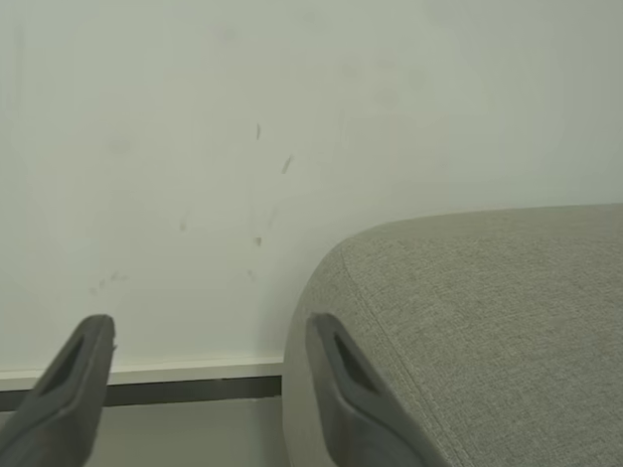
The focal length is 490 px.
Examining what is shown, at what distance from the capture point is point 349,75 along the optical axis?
20.34 inches

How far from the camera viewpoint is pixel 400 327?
0.315 metres

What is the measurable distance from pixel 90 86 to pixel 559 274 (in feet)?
1.415

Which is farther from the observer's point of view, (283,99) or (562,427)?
(283,99)

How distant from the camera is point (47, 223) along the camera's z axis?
1.656 ft

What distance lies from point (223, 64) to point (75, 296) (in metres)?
0.313

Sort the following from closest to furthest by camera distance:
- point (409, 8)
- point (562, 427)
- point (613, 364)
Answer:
point (562, 427) < point (613, 364) < point (409, 8)

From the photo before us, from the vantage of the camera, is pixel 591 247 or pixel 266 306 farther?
pixel 266 306

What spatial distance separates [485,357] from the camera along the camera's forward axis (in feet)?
0.895

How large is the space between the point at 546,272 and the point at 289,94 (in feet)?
0.972

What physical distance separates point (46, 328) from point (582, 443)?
0.562 meters

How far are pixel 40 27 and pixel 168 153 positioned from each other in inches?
6.37

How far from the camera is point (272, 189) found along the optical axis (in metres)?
0.544

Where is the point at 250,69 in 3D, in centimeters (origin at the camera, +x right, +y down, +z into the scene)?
(-6.0, -15.9, 49.4)

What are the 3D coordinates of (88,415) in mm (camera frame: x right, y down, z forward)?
(-40, 32, 78)

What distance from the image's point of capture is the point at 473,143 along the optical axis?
0.571 m

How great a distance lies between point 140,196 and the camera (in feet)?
1.696

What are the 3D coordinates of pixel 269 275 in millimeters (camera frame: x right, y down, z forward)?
(-49, 50, 585)

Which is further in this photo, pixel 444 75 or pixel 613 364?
pixel 444 75

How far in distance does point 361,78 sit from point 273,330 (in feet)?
1.003

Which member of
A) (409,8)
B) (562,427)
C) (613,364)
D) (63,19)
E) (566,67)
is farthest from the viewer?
(566,67)

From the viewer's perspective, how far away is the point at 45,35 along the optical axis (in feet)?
1.451

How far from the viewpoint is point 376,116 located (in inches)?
21.16
